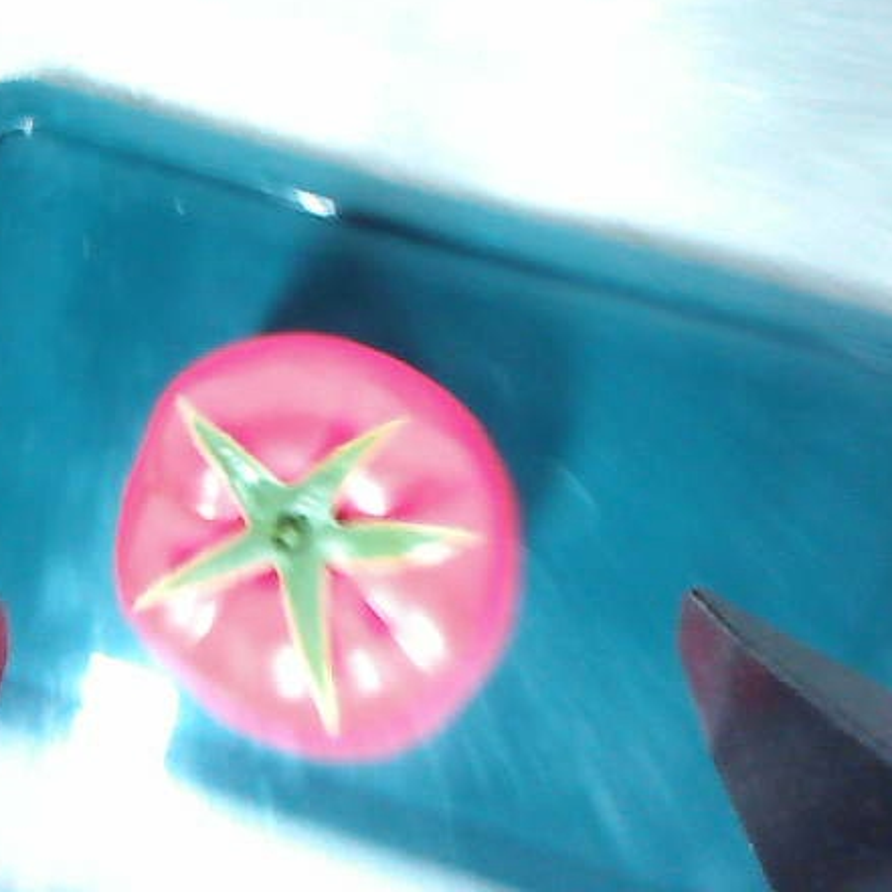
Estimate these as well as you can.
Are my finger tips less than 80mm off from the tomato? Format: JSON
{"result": true}
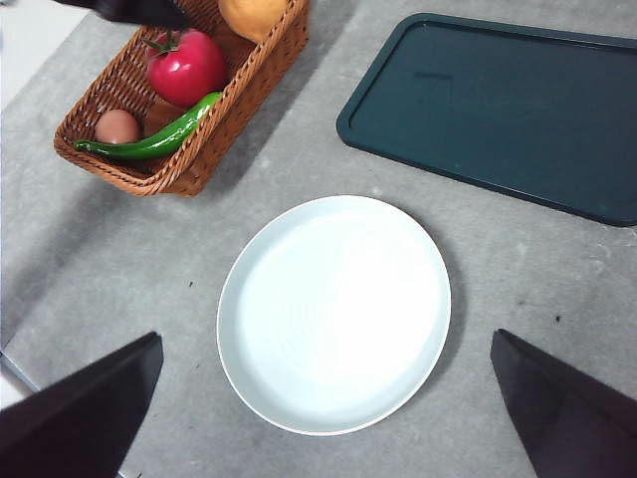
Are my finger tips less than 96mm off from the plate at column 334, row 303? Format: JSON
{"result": false}
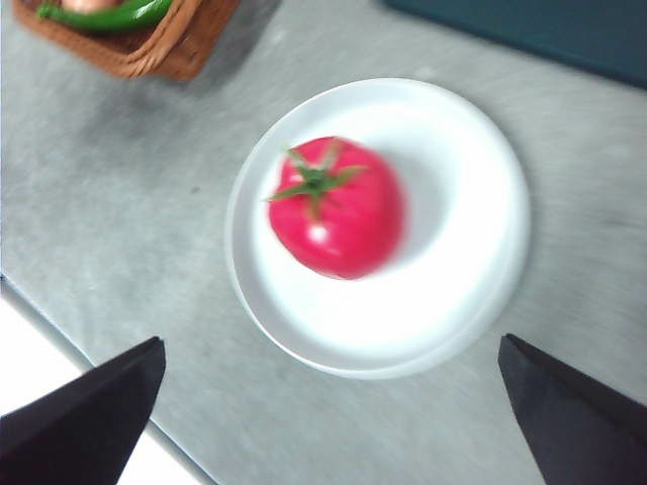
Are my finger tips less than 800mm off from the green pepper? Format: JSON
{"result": true}
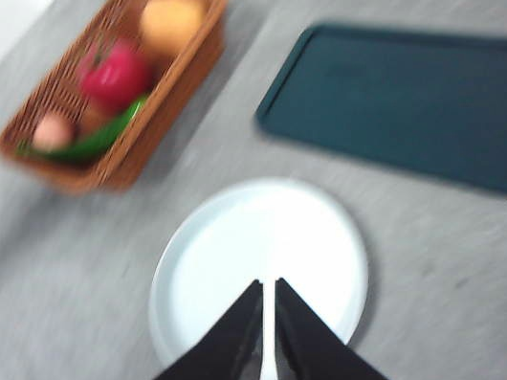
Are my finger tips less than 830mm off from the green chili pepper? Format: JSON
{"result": true}
